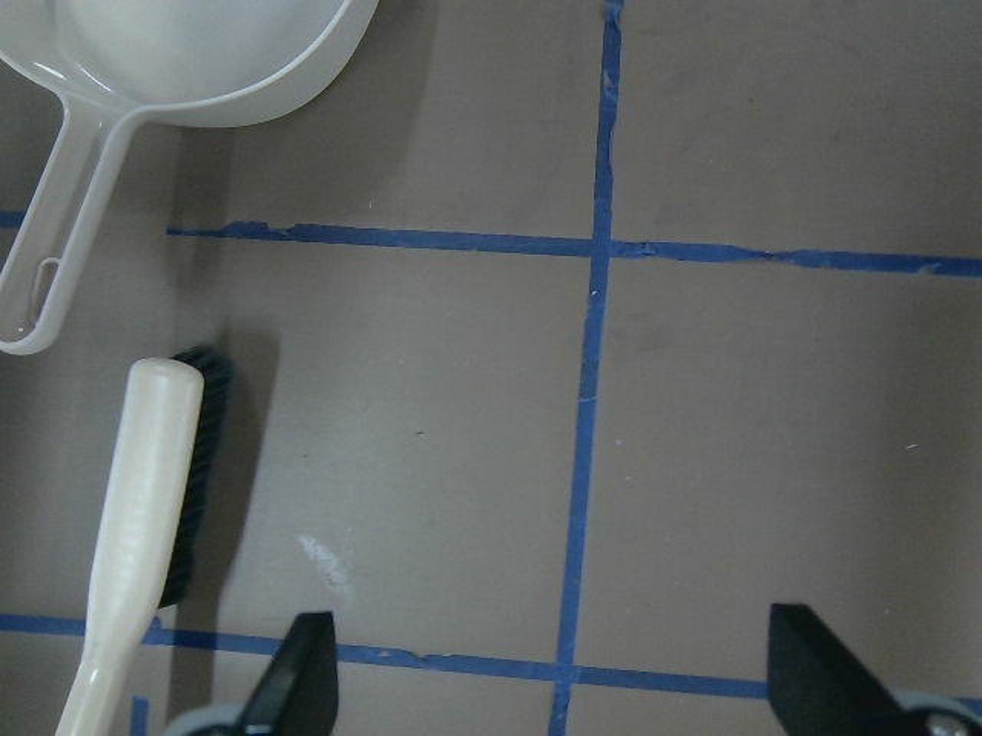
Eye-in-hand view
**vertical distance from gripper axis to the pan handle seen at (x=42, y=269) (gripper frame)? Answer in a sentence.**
Moving 3.3 inches up aligns it.

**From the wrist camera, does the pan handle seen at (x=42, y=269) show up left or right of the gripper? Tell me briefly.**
My answer: left.

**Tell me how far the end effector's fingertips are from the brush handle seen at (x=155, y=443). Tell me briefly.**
Estimated at 10.7 inches.

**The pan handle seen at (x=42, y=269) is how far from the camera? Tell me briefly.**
Around 13.3 inches.

